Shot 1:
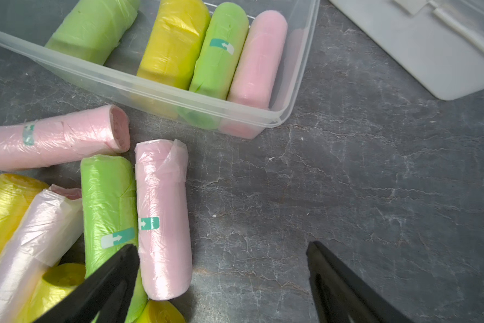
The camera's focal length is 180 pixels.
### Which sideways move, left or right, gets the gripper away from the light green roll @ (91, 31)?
right

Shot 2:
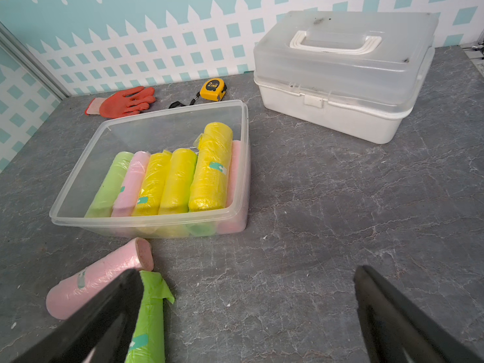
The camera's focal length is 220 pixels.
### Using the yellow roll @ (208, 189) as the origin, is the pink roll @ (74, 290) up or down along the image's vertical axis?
down

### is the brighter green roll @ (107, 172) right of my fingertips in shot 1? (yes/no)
no

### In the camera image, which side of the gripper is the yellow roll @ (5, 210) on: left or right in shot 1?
left

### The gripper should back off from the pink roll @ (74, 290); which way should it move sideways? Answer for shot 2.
right

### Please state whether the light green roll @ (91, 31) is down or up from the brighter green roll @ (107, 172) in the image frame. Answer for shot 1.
up

